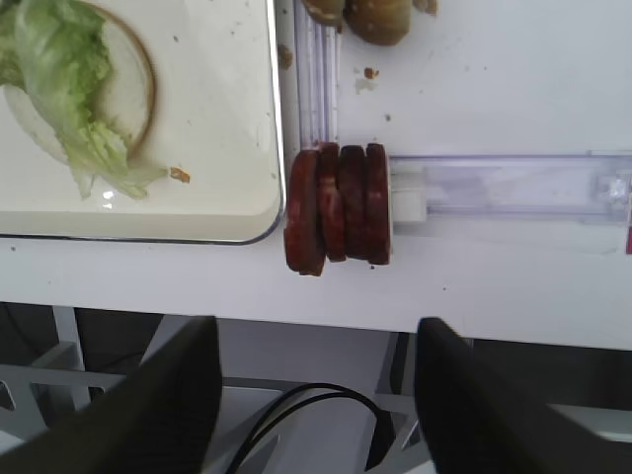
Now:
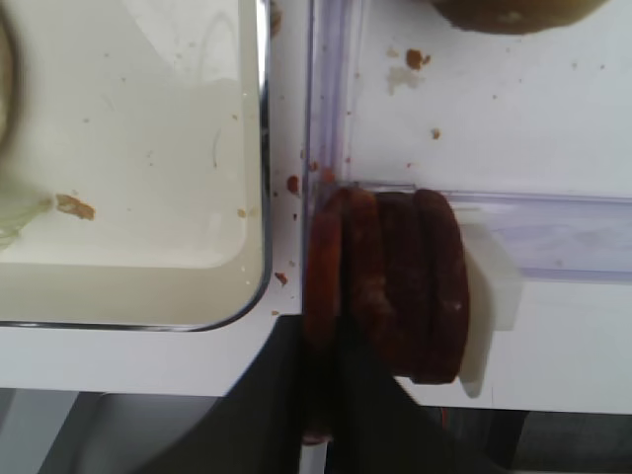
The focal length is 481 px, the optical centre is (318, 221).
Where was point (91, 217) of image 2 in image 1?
[188, 181]
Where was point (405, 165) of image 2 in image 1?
[372, 139]
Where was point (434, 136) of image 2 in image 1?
[387, 119]
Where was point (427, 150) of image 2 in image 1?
[384, 129]
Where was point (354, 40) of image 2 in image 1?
[333, 65]
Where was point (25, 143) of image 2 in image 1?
[155, 136]
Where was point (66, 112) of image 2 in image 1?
[178, 116]
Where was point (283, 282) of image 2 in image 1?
hidden
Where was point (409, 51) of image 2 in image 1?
[365, 69]
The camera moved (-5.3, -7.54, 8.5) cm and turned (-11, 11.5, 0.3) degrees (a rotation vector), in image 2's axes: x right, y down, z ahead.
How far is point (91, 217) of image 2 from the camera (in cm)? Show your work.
In image 1: (188, 181)
Lens distortion: small
With the camera's turn undone = (188, 181) rotated by (11, -11.5, -0.3) degrees = (69, 79)
Parallax in y = 79 - 217 = -138 px
Pixels from centre = 79 - 221 = -142 px
Depth = (focal length * move down - pixels from centre * move ahead) / parallax = (481 * (-7.54) - (-142) * 8.5) / (-138) = (-3626.74 - (-1207)) / (-138) = -2419.74 / (-138) = 17.5 cm
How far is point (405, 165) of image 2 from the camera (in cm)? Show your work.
In image 1: (372, 139)
Lens distortion: small
With the camera's turn undone = (372, 139) rotated by (11, -11.5, -0.3) degrees = (274, 39)
Parallax in x = 274 - 405 = -131 px
Pixels from centre = 274 - 318 = -44 px
Depth = (focal length * move right - pixels from centre * move ahead) / parallax = (481 * (-5.3) - (-44) * 8.5) / (-131) = (-2549.3 - (-374)) / (-131) = -2175.3 / (-131) = 16.6 cm
